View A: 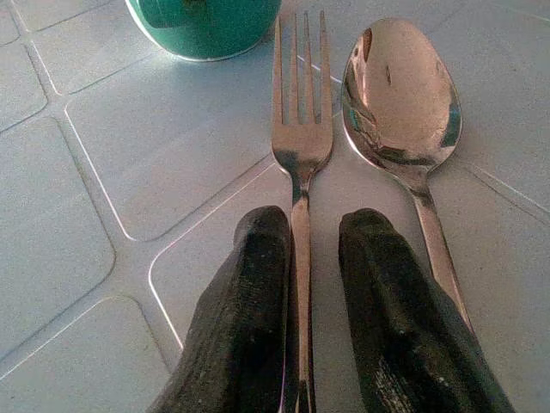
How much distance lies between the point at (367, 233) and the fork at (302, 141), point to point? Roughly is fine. Around 54 mm.
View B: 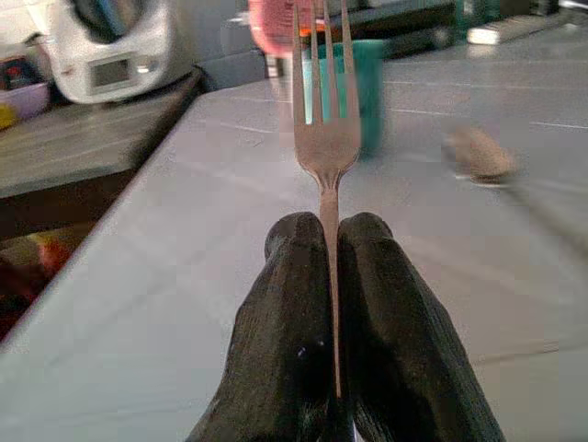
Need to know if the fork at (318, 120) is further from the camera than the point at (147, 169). nope
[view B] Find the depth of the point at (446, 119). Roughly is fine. Looks like 380 mm.
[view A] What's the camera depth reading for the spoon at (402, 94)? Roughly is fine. 120 mm, roughly.
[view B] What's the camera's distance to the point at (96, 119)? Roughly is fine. Its depth is about 778 mm.
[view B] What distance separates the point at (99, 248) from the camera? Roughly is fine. Its depth is about 305 mm.
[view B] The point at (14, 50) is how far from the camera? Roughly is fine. Approximately 1037 mm.
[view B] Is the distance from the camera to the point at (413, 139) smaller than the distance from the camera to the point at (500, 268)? nope
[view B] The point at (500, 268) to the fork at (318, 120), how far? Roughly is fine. About 132 mm apart.
